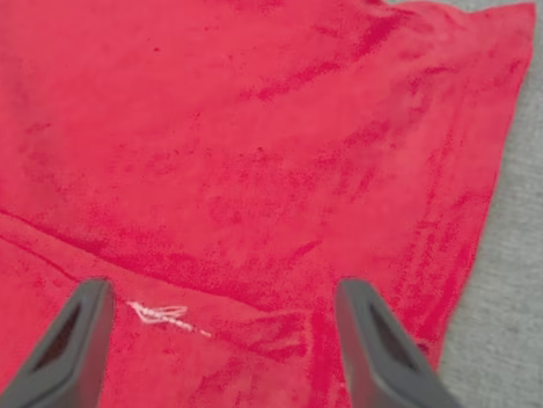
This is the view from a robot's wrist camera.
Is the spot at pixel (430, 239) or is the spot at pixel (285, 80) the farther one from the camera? the spot at pixel (285, 80)
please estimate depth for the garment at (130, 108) 22 centimeters
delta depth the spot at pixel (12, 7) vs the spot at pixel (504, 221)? 7 centimeters
